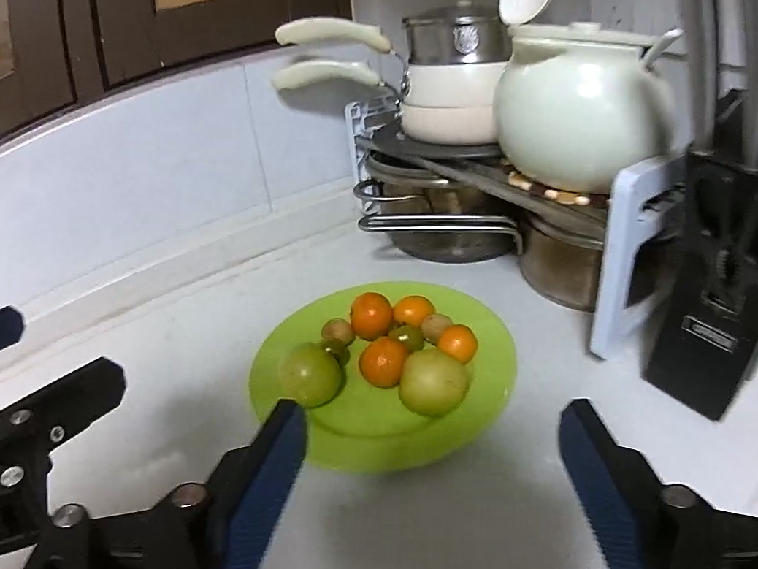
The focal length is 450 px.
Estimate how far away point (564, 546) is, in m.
0.232
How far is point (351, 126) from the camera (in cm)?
54.1
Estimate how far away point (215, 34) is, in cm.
47.1
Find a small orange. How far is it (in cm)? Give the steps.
Pixel: (383, 361)
Endpoints: (373, 385), (390, 338)
Apparent span = √((390 − 373)² + (385 − 338)²) = 50 px
Physical span ≈ 3.9 cm
Distance from the camera = focal length × physical span / apparent span = 450 × 3.9 / 50 = 35.1 cm
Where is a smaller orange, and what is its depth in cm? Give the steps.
Pixel: (372, 315)
Endpoints: (350, 325), (391, 306)
Apparent span = √((391 − 350)² + (325 − 306)²) = 45 px
Physical span ≈ 3.9 cm
Distance from the camera = focal length × physical span / apparent span = 450 × 3.9 / 45 = 39.0 cm
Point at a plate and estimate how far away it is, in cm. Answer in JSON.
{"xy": [363, 431], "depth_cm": 31.4}
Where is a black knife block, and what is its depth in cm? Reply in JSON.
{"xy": [745, 226], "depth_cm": 21.2}
